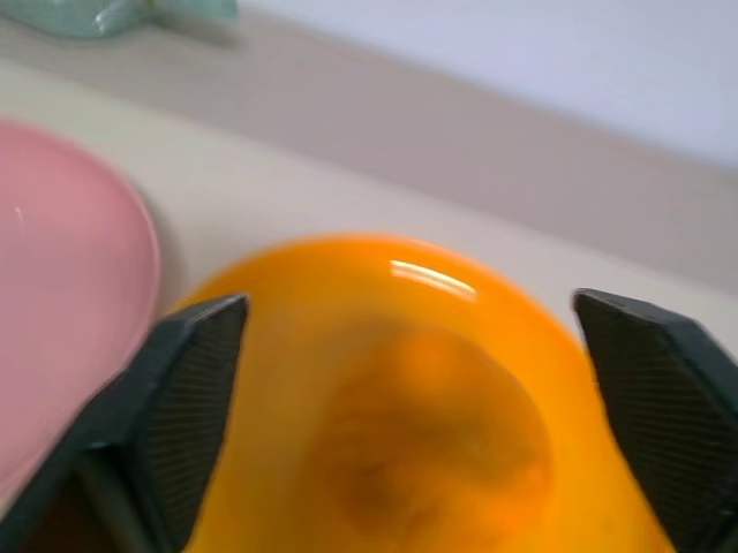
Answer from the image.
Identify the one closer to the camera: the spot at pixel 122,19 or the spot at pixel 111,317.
the spot at pixel 111,317
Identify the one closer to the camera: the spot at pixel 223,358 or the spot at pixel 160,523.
the spot at pixel 160,523
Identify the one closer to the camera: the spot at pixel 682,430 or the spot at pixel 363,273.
the spot at pixel 682,430
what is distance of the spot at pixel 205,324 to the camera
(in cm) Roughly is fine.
about 8 cm
